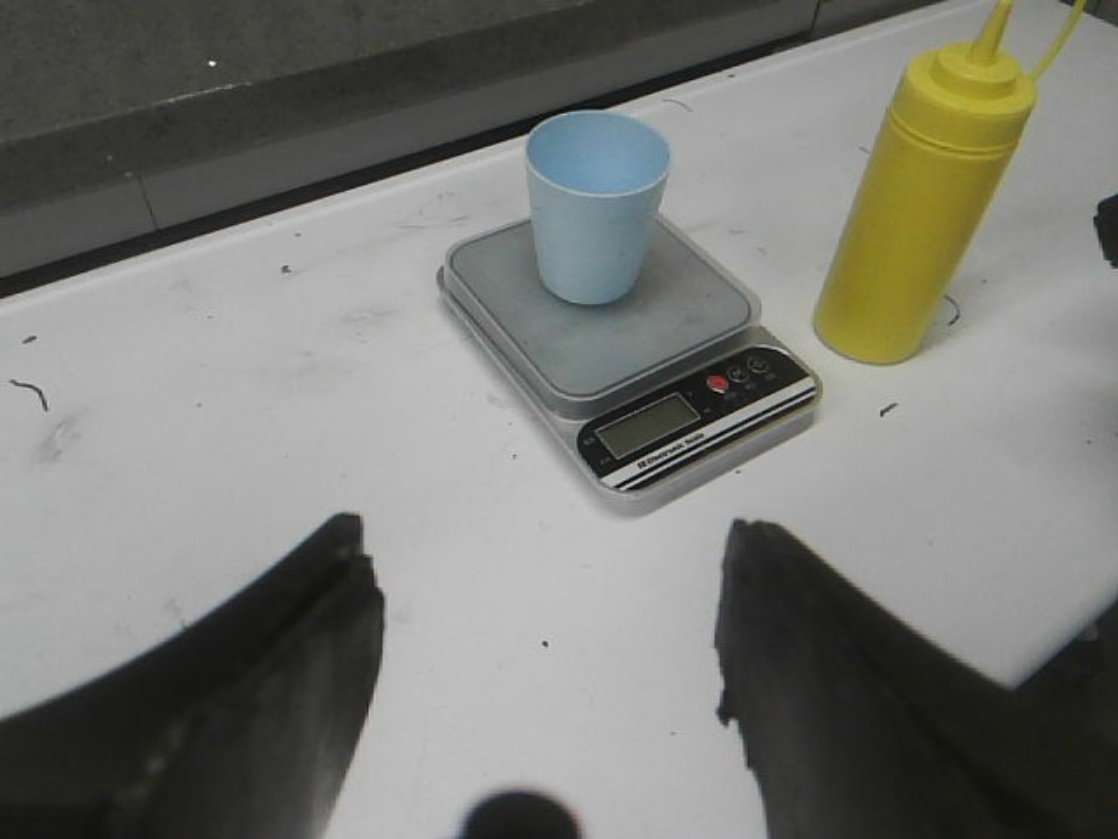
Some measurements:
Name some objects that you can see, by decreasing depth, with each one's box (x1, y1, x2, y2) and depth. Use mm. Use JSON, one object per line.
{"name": "light blue cup", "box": [526, 110, 671, 304], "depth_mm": 467}
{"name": "digital kitchen scale", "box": [438, 218, 821, 512], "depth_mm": 457}
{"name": "yellow squeeze bottle", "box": [814, 0, 1085, 364], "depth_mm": 396}

